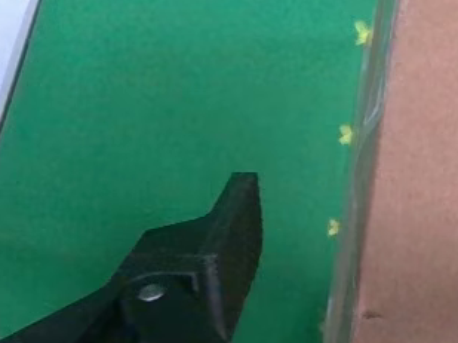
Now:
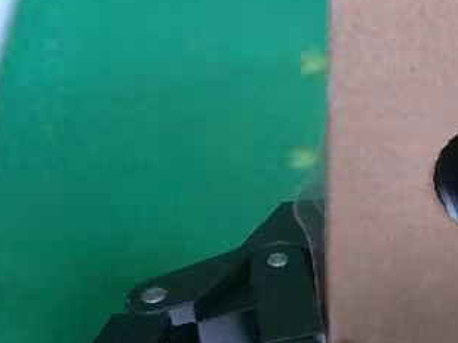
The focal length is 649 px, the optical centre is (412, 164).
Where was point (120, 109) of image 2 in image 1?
[158, 73]
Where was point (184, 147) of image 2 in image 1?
[222, 117]
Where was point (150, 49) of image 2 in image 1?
[191, 12]
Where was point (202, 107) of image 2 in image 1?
[242, 76]
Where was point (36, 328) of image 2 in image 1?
[62, 297]
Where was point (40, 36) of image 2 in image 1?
out of view
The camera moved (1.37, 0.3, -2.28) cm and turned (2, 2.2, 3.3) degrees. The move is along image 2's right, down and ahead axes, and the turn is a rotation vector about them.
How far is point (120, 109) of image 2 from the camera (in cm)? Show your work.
Match in image 1: (158, 73)
Lens distortion: small
Corrected for the turn = (158, 73) rotated by (-2, -2.2, -3.3) degrees = (126, 110)
Parallax in x = 126 - 120 = 6 px, too small to triangulate
Depth by eye: about 39.9 cm
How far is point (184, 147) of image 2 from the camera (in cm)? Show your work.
Match in image 1: (222, 117)
Lens distortion: small
Corrected for the turn = (222, 117) rotated by (-2, -2.2, -3.3) degrees = (193, 151)
Parallax in x = 193 - 184 = 9 px, too small to triangulate
Depth by eye: about 39.9 cm
